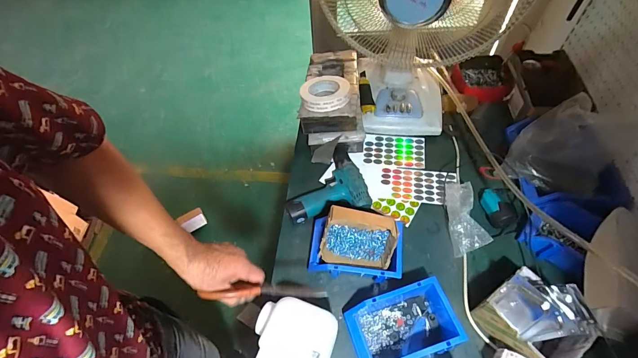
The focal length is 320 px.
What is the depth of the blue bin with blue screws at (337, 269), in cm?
64.6
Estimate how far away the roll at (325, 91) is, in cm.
82.5
